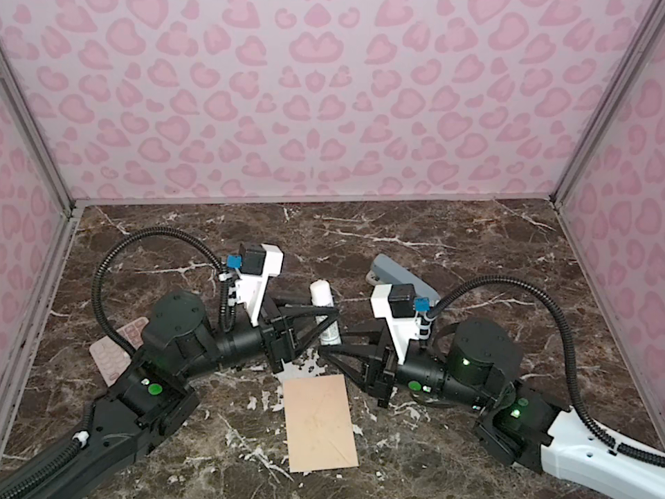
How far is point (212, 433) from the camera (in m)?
0.883
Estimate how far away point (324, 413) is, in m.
0.903
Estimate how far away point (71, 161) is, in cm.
118.4
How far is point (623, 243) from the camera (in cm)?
106.1
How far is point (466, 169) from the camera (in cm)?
120.6
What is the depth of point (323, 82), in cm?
103.9
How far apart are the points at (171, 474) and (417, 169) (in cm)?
82.5
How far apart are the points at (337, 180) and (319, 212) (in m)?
0.090
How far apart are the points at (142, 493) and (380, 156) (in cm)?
82.7
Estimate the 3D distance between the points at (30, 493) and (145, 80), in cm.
79.6
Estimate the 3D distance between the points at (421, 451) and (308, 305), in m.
0.394
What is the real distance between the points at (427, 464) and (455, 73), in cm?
73.1
